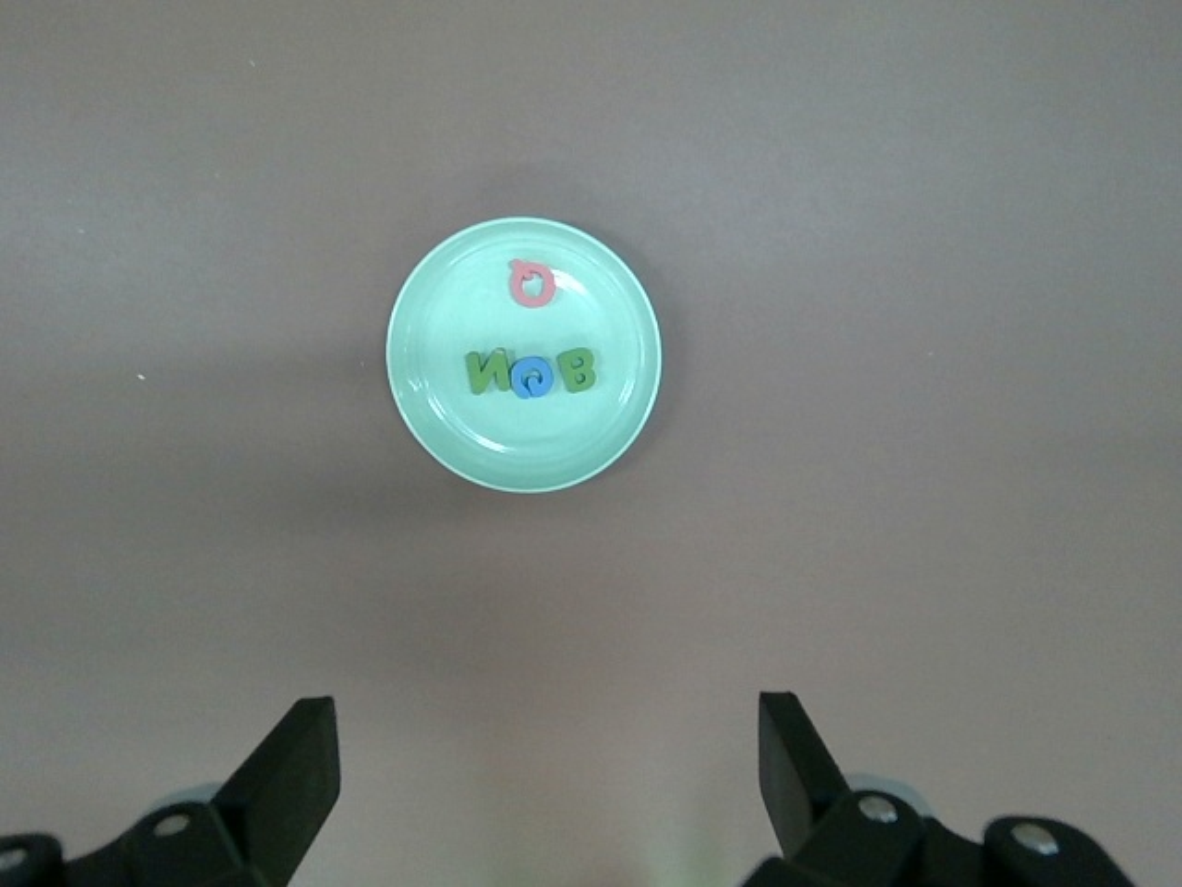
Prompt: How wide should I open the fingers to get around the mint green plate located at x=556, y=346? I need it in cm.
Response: 19.8 cm

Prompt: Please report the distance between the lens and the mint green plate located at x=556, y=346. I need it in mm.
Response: 532 mm

